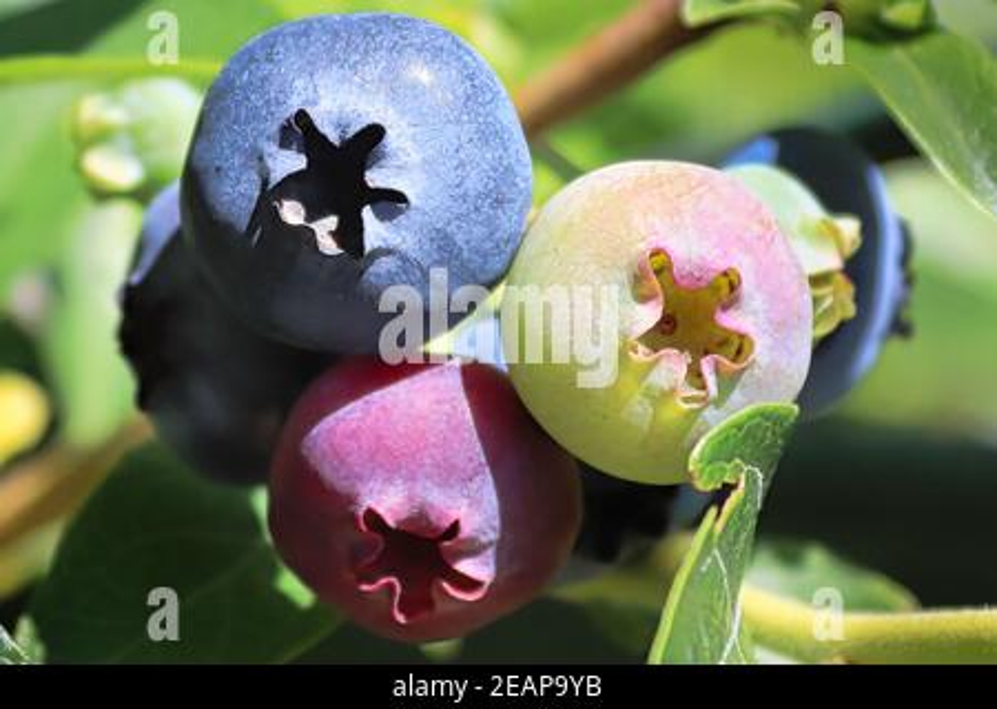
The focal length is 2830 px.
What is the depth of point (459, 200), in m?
0.12
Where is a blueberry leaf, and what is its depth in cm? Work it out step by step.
Position in the image: (178, 559)
Opposite edges: (54, 563), (335, 619)
Apparent size = sqrt((335 - 54)^2 + (619 - 563)^2) = 287 px
Physical size: about 1.6 cm
Depth = focal length * physical size / apparent size = 2830 * 1.6 / 287 = 15.8 cm
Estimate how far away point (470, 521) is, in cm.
12.7
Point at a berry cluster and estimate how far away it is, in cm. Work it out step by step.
Position in the image: (453, 433)
Opposite edges: (127, 300), (878, 346)
Apparent size = sqrt((878 - 127)^2 + (346 - 300)^2) = 752 px
Physical size: about 3.4 cm
Depth = focal length * physical size / apparent size = 2830 * 3.4 / 752 = 12.8 cm
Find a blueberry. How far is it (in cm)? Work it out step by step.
Position in the image: (351, 173)
Opposite edges: (200, 258), (506, 94)
Apparent size = sqrt((506 - 200)^2 + (258 - 94)^2) = 347 px
Physical size: about 1.5 cm
Depth = focal length * physical size / apparent size = 2830 * 1.5 / 347 = 12.2 cm
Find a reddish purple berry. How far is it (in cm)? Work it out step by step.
Position in the image: (422, 497)
Opposite edges: (278, 450), (572, 543)
Apparent size = sqrt((572 - 278)^2 + (543 - 450)^2) = 308 px
Physical size: about 1.4 cm
Depth = focal length * physical size / apparent size = 2830 * 1.4 / 308 = 12.9 cm
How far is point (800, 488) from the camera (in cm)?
19.4
